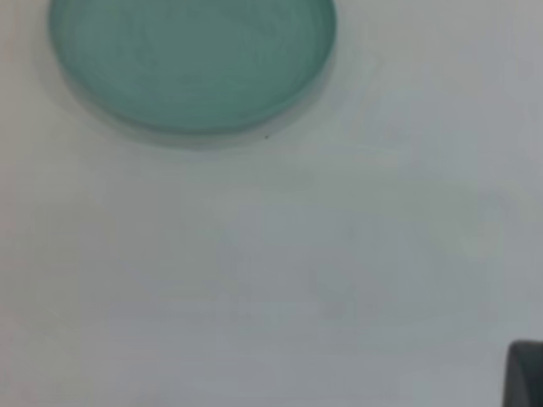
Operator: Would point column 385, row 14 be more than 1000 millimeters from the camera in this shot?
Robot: No
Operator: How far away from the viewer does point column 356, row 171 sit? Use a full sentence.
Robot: The distance from the camera to point column 356, row 171 is 514 millimeters.
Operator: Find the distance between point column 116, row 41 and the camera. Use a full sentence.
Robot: In this image, the depth of point column 116, row 41 is roughly 560 millimeters.
